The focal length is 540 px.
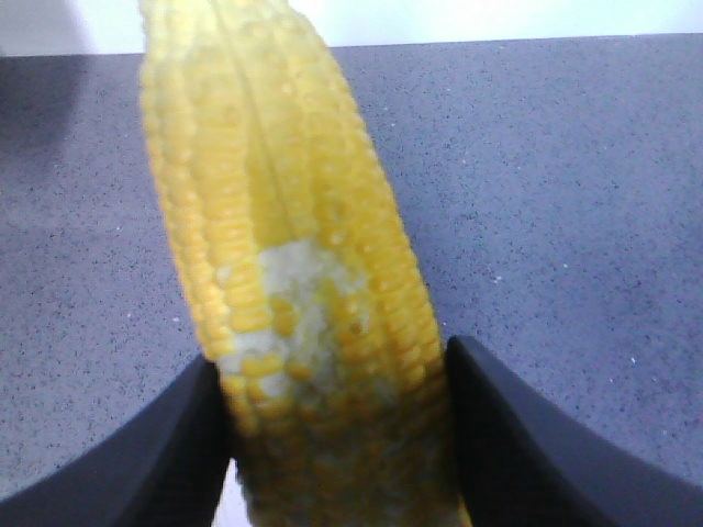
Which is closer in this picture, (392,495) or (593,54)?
(392,495)

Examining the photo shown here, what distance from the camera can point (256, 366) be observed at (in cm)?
9.7

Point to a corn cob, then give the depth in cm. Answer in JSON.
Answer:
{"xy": [286, 219], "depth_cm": 9.3}

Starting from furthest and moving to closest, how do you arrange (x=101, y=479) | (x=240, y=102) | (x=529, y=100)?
(x=529, y=100)
(x=240, y=102)
(x=101, y=479)

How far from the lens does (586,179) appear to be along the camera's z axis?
0.463 metres

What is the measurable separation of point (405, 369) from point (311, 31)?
6.7 centimetres

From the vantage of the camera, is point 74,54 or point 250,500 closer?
point 250,500

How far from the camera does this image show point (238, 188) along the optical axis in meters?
0.093

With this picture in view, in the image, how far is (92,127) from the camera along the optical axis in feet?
1.821

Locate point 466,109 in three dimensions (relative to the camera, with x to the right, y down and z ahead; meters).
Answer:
(0.124, -0.128, 0.520)

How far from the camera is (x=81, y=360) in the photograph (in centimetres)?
43.2

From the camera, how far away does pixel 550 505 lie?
0.071 meters

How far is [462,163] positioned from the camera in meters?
0.491

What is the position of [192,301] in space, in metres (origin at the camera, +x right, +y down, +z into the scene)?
(-0.026, 0.011, 0.099)

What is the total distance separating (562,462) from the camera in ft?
0.241

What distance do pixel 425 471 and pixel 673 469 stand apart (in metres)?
0.334

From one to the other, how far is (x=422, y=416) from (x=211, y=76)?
73 millimetres

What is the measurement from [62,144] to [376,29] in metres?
0.339
